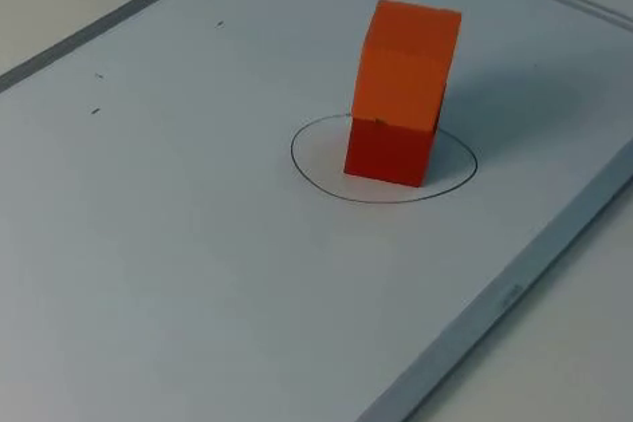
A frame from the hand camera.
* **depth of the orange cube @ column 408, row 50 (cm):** 46.1
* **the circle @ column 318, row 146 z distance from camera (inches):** 22.2
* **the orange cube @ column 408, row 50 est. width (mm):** 50
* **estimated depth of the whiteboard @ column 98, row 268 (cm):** 50.6
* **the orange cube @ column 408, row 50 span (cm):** 10.9
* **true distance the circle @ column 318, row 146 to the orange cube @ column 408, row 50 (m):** 0.115
